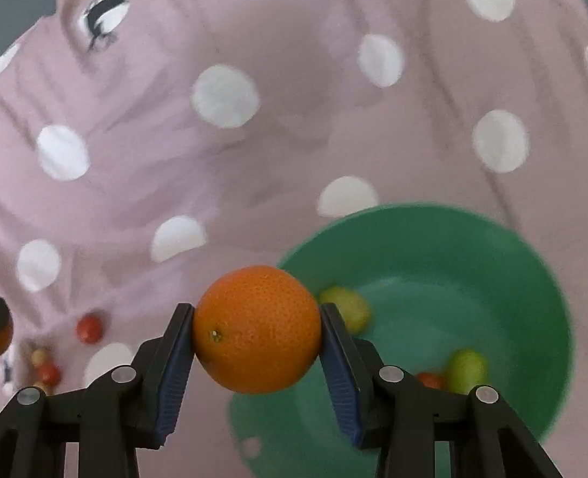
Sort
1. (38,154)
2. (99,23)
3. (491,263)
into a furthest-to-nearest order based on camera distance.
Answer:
1. (38,154)
2. (99,23)
3. (491,263)

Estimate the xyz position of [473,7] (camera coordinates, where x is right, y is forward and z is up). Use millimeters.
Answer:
(228, 289, 272)

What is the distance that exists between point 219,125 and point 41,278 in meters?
0.298

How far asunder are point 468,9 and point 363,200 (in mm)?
279

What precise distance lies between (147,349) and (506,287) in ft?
0.768

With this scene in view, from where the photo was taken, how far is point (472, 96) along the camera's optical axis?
32.0cm

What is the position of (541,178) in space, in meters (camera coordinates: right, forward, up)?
(0.266, 0.280, 0.059)

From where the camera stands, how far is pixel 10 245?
1.069ft

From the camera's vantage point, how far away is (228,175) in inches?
14.57

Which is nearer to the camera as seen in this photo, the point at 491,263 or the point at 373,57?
the point at 491,263

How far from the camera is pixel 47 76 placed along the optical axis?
0.268 meters

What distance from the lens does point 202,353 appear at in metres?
0.101

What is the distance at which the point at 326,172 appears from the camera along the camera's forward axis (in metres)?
0.389

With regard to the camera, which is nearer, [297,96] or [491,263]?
[491,263]

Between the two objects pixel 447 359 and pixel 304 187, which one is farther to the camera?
pixel 304 187

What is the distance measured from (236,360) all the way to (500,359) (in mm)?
209

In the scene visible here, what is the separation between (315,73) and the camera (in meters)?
0.341

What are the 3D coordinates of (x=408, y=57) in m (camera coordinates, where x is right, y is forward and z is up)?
(0.147, 0.352, 0.220)

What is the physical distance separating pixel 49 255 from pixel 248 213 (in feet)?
0.887

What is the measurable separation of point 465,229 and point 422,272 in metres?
0.055

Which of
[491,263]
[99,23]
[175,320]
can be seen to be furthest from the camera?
[99,23]

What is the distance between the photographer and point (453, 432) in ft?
0.231

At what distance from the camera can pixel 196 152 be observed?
1.134 ft
